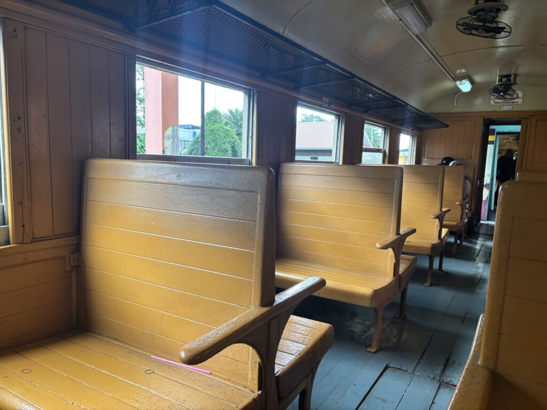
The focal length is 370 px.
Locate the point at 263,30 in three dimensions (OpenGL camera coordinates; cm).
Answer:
(-6, 98, -207)

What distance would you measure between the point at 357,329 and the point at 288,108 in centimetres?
212

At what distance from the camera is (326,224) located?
10.2ft

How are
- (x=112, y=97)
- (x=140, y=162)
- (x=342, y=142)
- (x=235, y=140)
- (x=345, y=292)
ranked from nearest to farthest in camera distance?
(x=140, y=162)
(x=112, y=97)
(x=345, y=292)
(x=235, y=140)
(x=342, y=142)

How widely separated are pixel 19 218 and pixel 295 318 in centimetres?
145

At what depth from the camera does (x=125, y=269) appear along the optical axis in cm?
176

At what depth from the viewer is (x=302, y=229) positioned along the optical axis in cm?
325

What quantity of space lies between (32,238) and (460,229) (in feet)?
17.9

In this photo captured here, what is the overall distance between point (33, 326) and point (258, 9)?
2.70 meters

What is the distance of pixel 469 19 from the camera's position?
3.41m

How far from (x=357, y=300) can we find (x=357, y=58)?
3181 mm

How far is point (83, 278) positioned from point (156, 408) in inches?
37.1

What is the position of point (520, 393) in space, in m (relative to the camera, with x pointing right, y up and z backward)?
(0.78, -0.60, -1.17)

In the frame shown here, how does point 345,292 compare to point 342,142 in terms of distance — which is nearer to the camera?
point 345,292

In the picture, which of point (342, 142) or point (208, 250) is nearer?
point (208, 250)

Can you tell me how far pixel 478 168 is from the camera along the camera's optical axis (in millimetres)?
7516

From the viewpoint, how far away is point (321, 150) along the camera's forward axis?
458 cm

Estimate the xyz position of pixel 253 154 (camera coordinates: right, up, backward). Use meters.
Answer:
(-0.18, 0.44, -3.23)

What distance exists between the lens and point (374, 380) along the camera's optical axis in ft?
7.41

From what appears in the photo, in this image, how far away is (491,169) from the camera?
10766mm

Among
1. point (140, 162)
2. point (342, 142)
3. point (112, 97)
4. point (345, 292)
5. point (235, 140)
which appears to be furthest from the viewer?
point (342, 142)

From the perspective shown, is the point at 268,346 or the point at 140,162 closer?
the point at 268,346

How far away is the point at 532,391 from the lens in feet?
3.78
